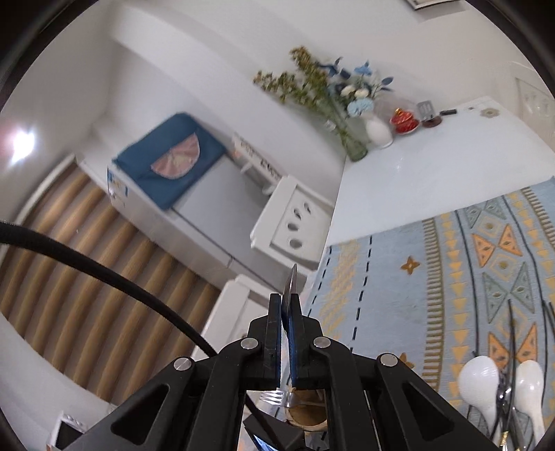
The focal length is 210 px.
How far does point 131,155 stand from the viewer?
2.547 ft

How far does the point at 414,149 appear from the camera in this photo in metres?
0.572

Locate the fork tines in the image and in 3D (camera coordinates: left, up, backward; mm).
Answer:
(274, 396), at (9, -322, -381)

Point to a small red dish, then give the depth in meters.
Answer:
(404, 120), 0.596 meters

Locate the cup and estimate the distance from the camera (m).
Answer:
[307,415], 0.220 m

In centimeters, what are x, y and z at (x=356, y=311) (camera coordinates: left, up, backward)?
(-15.5, -13.0, -39.7)

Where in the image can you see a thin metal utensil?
(293,283)

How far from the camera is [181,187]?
0.935m

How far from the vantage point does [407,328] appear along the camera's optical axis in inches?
11.52

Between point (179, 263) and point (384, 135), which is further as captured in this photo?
point (179, 263)

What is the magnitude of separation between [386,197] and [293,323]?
1.896 feet

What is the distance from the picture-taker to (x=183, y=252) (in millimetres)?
1173

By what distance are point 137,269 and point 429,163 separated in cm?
170.7

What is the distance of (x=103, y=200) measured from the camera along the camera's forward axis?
3.851 ft

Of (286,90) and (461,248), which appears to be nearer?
(461,248)

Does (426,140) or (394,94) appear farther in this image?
(394,94)

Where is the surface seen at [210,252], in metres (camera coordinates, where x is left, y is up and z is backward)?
(0.336, -0.027, -1.009)

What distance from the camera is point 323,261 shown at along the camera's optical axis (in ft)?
1.910

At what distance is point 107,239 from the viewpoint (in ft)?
3.821

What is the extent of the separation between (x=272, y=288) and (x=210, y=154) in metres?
0.830

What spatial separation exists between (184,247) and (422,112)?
1296 millimetres
